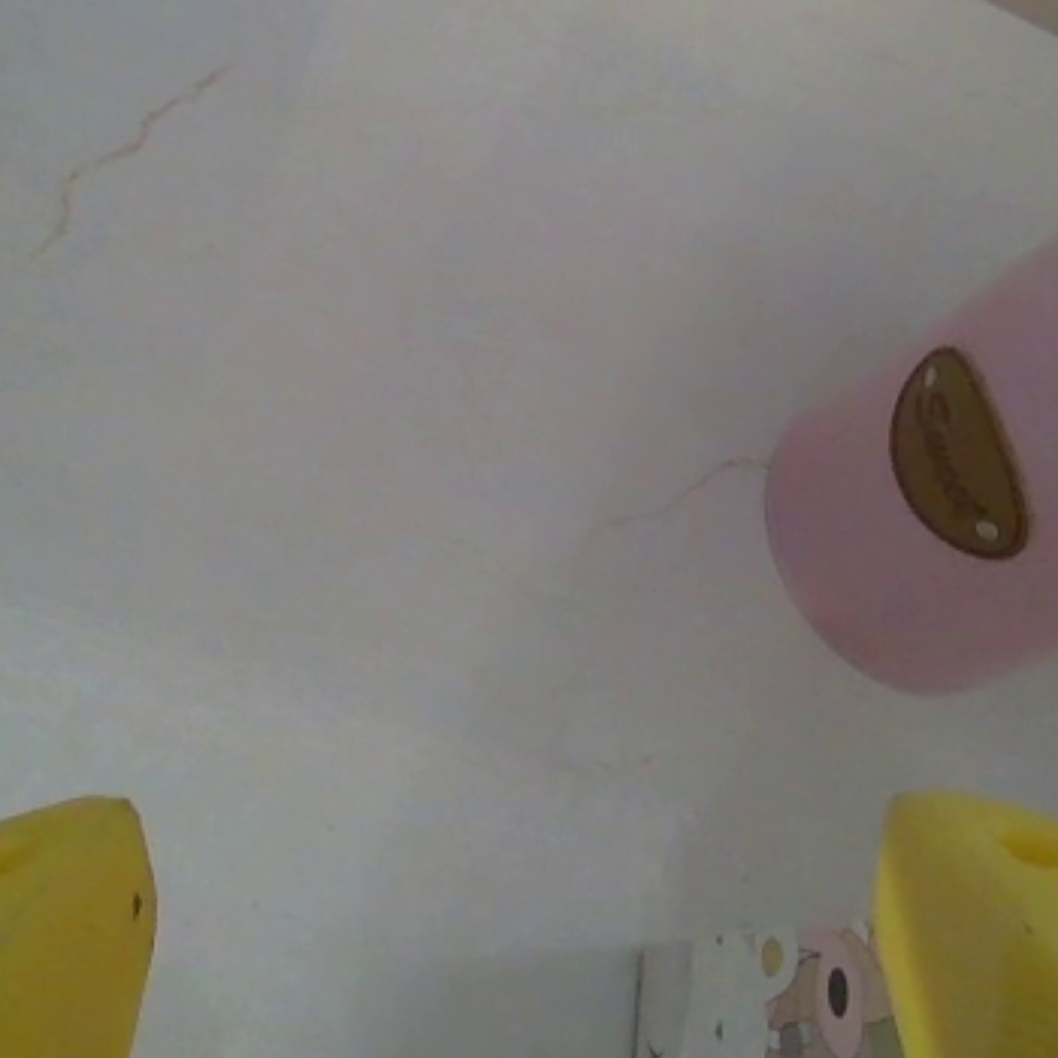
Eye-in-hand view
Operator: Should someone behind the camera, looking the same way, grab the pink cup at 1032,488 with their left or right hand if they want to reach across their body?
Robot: left
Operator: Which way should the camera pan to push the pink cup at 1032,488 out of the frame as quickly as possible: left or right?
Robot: left
